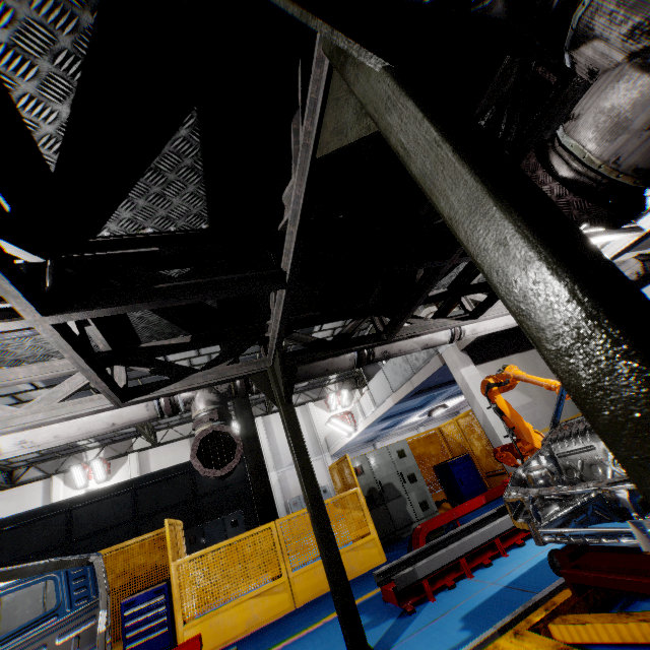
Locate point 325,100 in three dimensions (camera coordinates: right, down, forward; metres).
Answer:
(0.00, -1.24, 1.80)

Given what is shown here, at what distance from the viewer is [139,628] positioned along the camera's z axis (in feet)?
19.6

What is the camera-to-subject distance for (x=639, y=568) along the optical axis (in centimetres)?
229

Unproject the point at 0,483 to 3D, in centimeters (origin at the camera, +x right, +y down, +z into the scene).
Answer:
(-1783, 873, 1786)

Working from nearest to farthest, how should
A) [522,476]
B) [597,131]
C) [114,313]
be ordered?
1. [597,131]
2. [114,313]
3. [522,476]

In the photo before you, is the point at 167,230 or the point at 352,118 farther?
the point at 167,230

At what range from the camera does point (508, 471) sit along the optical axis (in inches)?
330

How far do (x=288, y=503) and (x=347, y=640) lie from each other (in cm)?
1963

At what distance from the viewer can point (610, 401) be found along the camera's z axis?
0.71 m

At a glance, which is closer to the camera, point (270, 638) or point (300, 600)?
point (270, 638)

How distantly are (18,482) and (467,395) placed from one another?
987 inches

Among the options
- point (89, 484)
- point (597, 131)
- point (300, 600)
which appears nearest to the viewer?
point (597, 131)

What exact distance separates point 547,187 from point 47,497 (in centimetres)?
2666

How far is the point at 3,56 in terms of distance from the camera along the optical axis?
5.91ft

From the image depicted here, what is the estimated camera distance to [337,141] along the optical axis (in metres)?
1.78

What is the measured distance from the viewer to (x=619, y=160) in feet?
4.41

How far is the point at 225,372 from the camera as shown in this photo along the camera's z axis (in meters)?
4.62

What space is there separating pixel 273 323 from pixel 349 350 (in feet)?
5.49

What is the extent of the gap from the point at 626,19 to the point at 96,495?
51.4 ft

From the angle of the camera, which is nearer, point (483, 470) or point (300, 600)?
point (300, 600)

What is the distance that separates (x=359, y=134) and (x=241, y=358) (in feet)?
54.3

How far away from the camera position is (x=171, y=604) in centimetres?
638

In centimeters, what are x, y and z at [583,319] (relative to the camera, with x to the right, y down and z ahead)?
(58, -1, 73)
